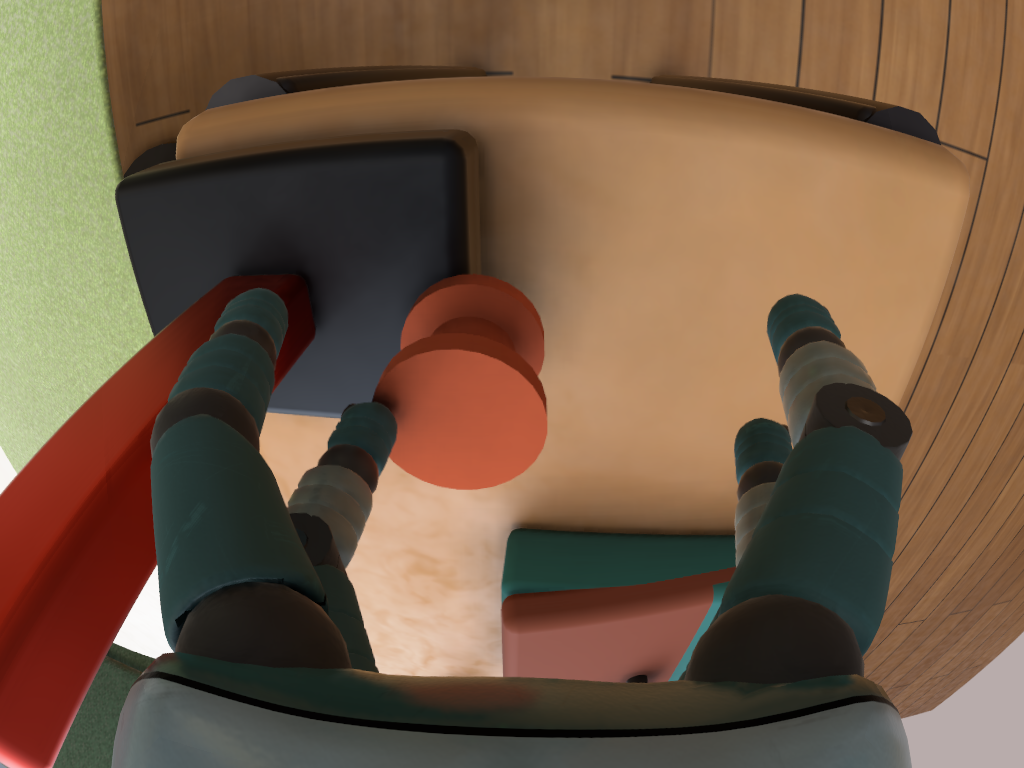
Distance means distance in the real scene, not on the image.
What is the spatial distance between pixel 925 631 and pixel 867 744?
9.794 feet

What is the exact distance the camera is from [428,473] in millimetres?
161

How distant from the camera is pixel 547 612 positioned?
10.02 inches

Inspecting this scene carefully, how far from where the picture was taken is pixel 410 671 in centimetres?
45.5

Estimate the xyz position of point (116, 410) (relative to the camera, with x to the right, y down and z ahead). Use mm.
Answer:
(-102, 7, 108)

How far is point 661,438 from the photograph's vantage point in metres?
0.261

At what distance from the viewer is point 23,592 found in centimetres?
6.2

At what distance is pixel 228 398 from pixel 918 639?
3.075 m

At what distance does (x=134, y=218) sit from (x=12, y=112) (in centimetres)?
25.2

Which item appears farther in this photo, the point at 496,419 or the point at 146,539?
the point at 496,419

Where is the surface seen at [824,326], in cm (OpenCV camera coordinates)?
(6.7, -1.2, 9.8)

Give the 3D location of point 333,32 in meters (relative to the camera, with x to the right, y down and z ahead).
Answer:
(-0.343, -0.675, 0.804)

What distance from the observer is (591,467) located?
27.7 cm

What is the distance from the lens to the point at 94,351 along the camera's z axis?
33.5 centimetres

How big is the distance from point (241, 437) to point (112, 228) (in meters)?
0.332

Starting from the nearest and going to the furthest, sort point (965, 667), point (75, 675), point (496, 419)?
1. point (75, 675)
2. point (496, 419)
3. point (965, 667)

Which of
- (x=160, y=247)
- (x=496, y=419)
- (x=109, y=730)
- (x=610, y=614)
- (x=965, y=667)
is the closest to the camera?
(x=496, y=419)

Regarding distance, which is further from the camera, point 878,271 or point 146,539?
point 878,271

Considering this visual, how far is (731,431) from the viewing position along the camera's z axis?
25.5 centimetres

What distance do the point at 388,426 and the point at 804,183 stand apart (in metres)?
0.186

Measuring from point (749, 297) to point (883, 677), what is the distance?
3266 mm

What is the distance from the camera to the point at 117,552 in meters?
0.087

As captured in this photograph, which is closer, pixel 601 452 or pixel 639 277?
pixel 639 277
